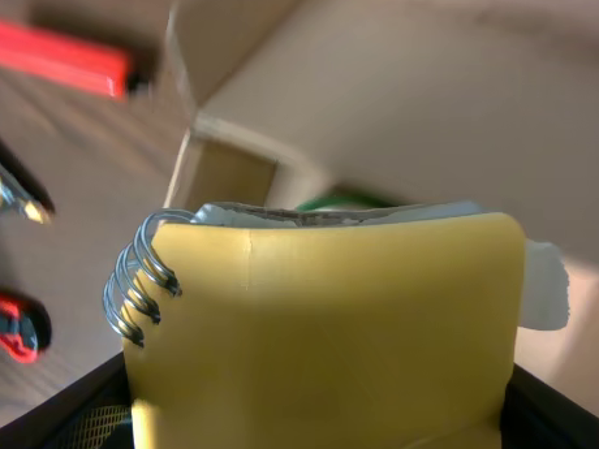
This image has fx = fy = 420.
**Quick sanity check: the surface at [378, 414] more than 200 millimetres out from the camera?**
no

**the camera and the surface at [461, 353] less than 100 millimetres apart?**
yes

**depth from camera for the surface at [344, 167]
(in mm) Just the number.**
140

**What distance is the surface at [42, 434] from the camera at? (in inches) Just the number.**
2.4

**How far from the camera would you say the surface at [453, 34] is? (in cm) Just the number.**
19.3

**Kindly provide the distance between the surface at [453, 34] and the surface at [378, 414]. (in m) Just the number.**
0.181

